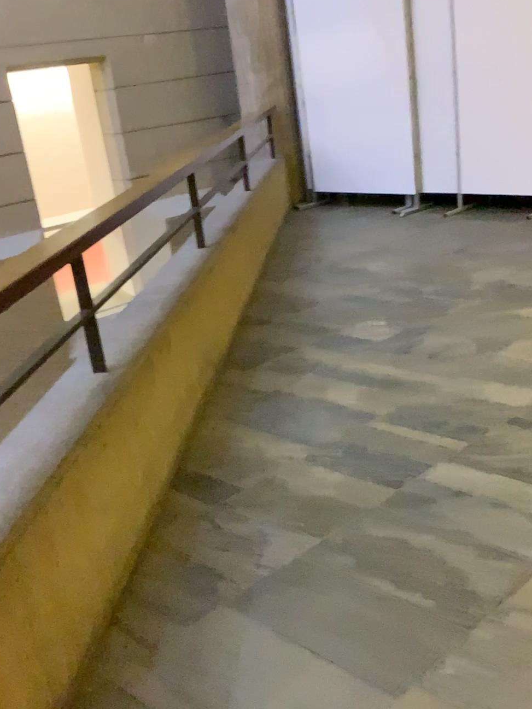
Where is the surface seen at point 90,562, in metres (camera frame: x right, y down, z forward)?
(-0.45, 0.54, 2.27)

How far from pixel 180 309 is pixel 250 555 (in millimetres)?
1435

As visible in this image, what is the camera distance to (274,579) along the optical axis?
7.88ft

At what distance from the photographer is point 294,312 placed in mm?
4797

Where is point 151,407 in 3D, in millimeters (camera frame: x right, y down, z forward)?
(-391, 182, 3019)

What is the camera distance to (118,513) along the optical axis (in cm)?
253

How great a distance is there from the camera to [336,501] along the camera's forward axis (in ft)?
9.12

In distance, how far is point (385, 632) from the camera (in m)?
2.11

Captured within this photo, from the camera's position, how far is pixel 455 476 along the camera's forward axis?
282cm

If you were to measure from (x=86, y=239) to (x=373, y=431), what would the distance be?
128cm

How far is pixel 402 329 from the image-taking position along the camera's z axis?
14.3 feet

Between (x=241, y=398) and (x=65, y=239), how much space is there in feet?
4.77

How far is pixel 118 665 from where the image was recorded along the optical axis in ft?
7.01

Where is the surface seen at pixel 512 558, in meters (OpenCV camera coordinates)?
(0.67, 0.56, 2.34)

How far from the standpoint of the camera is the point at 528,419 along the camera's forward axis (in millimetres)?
3160
